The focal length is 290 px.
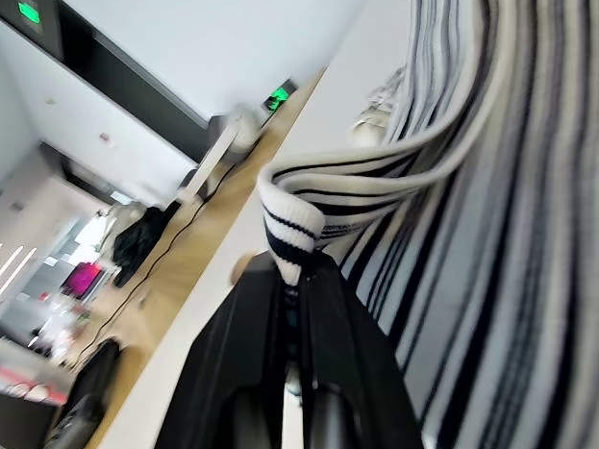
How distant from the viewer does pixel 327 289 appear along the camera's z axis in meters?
0.068

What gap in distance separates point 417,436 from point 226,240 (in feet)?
1.271

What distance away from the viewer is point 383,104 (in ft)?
0.944

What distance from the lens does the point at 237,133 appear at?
63.0 cm

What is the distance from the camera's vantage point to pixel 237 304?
66 millimetres

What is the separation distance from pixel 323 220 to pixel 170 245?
2.486ft

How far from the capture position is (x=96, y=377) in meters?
0.421

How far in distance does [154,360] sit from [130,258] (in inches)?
34.44

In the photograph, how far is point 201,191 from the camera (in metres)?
0.713

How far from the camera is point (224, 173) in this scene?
0.743m

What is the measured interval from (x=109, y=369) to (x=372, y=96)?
1.765ft

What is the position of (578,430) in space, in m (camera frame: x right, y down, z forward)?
(0.084, 0.062, 0.082)

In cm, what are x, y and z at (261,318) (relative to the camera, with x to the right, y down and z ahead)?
(-0.8, 2.1, 6.2)

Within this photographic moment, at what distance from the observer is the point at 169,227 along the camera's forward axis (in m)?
0.972

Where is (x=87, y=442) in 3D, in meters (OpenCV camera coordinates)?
(-0.275, 0.284, 0.359)

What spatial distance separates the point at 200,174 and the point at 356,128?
0.468m

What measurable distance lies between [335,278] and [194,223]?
26.93 inches

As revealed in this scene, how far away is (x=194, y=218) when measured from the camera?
735 millimetres
